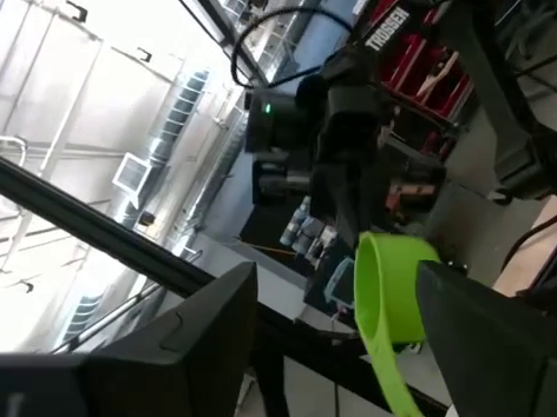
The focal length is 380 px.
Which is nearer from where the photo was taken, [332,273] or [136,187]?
[332,273]

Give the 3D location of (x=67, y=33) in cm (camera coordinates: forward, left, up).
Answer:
(261.4, 140.5, 117.0)

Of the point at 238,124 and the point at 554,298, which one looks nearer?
the point at 554,298

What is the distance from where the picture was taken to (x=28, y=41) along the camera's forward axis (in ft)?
7.875

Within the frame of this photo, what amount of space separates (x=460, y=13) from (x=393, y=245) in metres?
0.428

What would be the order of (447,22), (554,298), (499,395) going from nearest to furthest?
(499,395) → (554,298) → (447,22)

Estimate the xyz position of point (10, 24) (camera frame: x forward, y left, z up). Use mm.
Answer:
(2245, 1527, 1052)

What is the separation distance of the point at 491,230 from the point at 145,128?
3.394 m

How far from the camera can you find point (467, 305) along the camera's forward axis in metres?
0.076

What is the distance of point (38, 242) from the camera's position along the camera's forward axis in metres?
3.391

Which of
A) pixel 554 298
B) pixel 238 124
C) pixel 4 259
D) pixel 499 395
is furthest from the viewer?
pixel 238 124

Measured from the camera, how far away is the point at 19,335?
3649mm

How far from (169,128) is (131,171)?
56.8 centimetres

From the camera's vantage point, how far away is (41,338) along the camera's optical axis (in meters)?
3.845

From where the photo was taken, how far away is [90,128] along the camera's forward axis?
3.320 m

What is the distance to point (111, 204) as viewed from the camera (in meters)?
4.090

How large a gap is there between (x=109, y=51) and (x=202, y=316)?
3.392 meters

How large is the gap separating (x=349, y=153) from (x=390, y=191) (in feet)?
0.170

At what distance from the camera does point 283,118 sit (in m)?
0.415

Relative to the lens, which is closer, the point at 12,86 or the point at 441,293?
the point at 441,293

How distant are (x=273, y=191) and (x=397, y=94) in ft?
12.324

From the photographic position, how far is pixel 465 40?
1.694 feet

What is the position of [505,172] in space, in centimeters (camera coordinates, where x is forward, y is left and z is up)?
(47.0, -28.9, 4.6)
